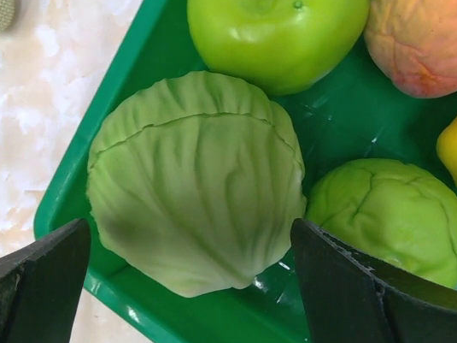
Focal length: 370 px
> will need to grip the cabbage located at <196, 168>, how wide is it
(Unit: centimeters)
About 8.6 centimeters
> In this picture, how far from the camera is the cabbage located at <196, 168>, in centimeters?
About 12.6 centimeters
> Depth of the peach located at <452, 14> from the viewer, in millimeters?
About 134 millimeters
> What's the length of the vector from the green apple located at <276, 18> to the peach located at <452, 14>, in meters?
About 0.064 meters
